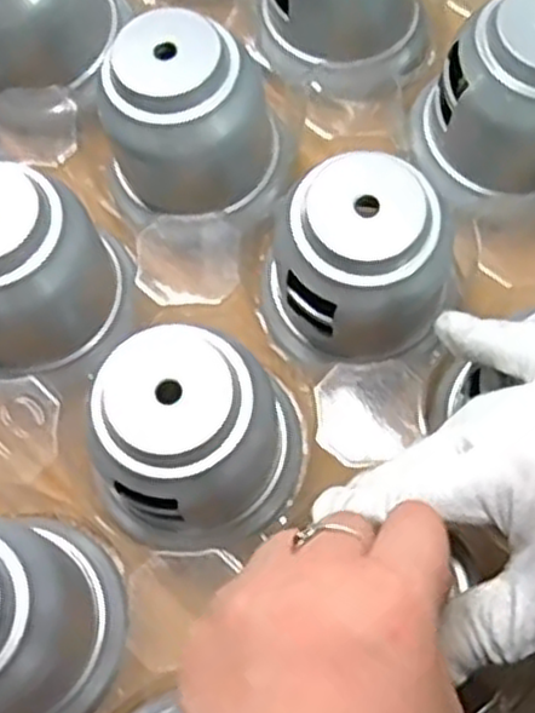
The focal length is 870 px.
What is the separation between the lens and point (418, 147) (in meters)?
0.427

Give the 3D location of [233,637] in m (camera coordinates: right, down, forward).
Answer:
(-0.009, 0.071, 0.218)

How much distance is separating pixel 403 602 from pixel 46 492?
22.7cm

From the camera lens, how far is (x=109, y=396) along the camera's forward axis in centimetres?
32.1

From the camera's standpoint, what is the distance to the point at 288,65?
45.5cm

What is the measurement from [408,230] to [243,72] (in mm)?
114

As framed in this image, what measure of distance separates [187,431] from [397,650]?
0.425 ft

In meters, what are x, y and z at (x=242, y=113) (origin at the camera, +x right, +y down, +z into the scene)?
(-0.010, -0.108, 0.398)

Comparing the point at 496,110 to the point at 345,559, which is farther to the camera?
the point at 496,110

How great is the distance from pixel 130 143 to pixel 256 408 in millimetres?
141

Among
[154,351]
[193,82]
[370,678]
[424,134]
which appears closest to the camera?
[370,678]

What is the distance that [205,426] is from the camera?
0.315 metres

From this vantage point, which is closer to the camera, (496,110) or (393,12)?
(496,110)

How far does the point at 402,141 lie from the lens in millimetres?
428

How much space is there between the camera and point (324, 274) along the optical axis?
342 millimetres

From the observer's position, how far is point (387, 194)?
1.125 feet

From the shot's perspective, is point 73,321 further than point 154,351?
Yes

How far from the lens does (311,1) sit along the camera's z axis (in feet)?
1.396

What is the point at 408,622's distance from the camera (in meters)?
0.212

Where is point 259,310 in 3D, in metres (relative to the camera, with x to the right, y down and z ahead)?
(-0.003, -0.021, 0.417)

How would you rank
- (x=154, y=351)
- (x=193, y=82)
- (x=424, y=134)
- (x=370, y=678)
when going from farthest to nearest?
(x=424, y=134) > (x=193, y=82) > (x=154, y=351) > (x=370, y=678)

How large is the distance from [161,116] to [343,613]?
0.247 metres

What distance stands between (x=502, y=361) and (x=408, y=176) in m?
0.089
